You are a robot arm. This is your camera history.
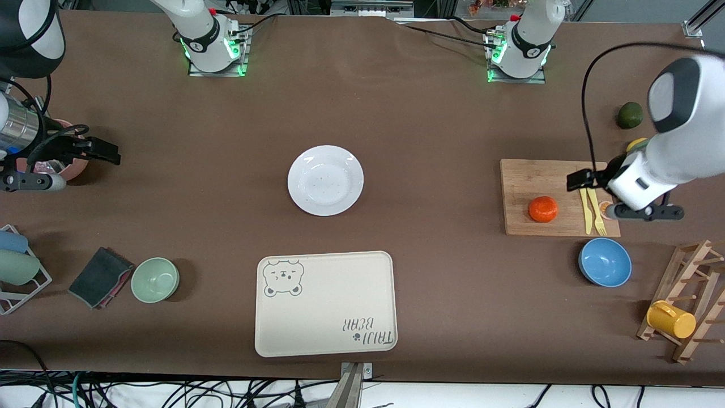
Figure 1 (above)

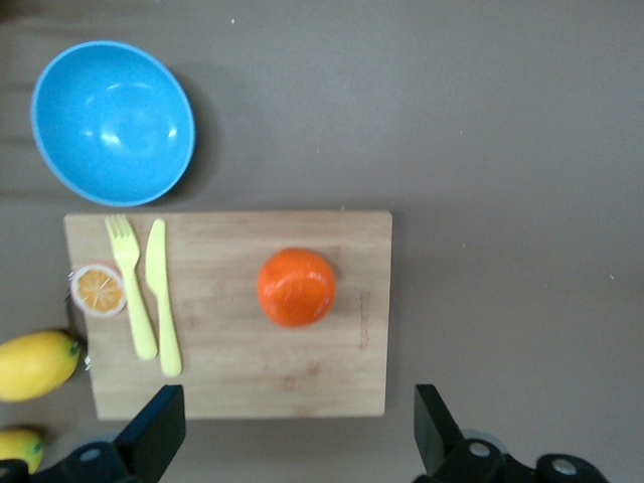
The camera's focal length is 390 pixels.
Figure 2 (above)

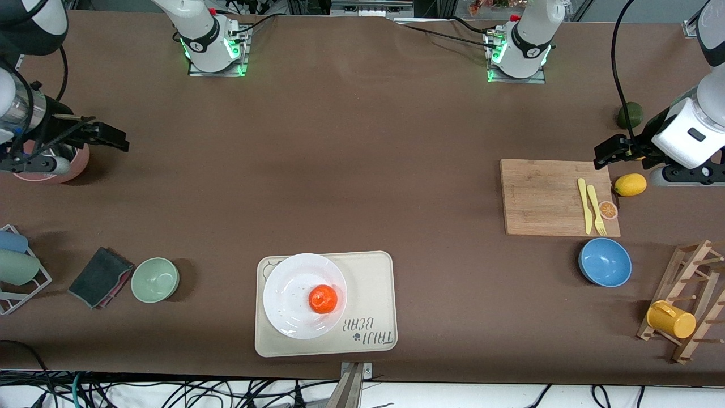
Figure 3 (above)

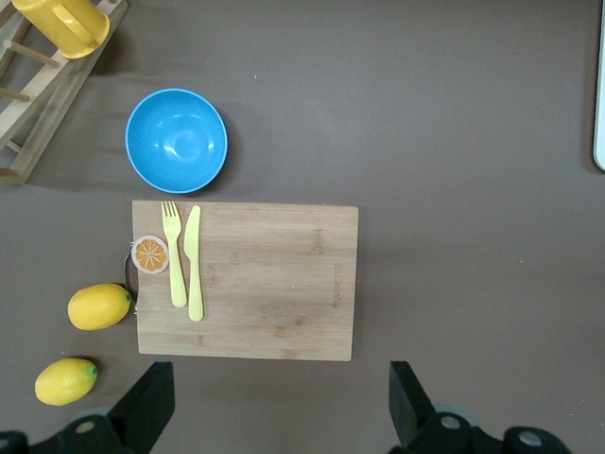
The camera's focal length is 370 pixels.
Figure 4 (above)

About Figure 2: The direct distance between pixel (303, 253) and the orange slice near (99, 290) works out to 220 mm.
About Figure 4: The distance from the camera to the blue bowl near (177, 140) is 517 mm.
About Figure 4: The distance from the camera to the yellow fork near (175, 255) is 535 mm.
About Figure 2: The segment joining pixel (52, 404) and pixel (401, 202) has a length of 461 mm.
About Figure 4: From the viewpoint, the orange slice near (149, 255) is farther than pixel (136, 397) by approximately 417 mm.
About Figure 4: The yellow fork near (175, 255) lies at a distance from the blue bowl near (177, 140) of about 166 mm.
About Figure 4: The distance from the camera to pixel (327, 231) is 534 mm.
